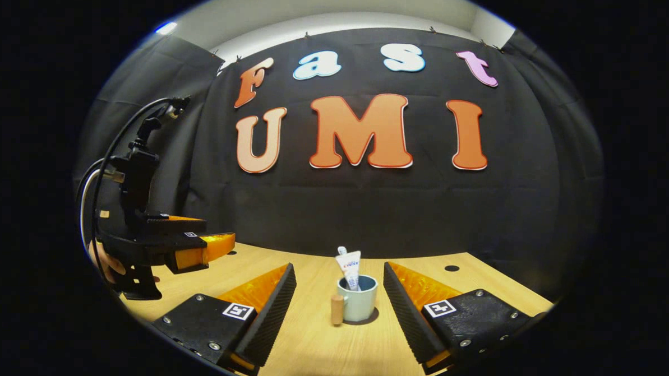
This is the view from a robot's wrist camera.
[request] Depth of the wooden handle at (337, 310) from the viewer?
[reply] 9.6 inches.
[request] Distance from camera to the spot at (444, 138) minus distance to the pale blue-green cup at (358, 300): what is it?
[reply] 10.1 inches.
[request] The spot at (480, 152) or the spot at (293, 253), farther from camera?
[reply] The spot at (293, 253).
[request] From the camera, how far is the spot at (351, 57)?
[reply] 23.1 inches.
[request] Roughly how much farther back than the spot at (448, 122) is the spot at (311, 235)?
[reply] 6.8 inches.
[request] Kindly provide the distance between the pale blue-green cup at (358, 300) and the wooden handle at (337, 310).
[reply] 1.7 inches.
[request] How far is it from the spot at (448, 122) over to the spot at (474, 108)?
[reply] 6.1 inches.
